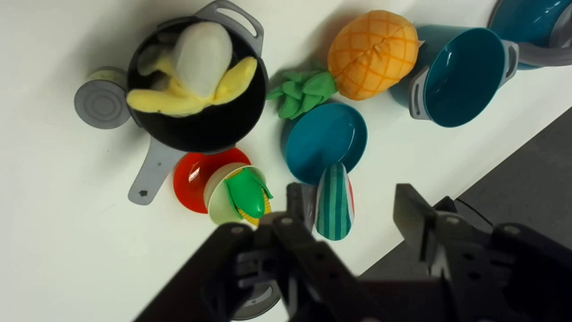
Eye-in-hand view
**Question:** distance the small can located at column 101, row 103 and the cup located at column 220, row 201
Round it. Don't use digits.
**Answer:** sixteen centimetres

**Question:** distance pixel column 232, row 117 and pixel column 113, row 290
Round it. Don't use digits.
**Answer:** thirty centimetres

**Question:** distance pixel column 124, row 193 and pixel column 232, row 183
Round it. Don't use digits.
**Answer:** thirteen centimetres

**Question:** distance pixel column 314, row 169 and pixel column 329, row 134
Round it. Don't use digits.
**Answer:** five centimetres

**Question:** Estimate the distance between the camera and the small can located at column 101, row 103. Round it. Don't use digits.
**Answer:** twenty-seven centimetres

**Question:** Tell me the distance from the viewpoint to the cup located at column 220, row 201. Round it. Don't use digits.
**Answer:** thirty-seven centimetres

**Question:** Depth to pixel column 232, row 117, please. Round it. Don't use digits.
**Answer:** thirty-one centimetres

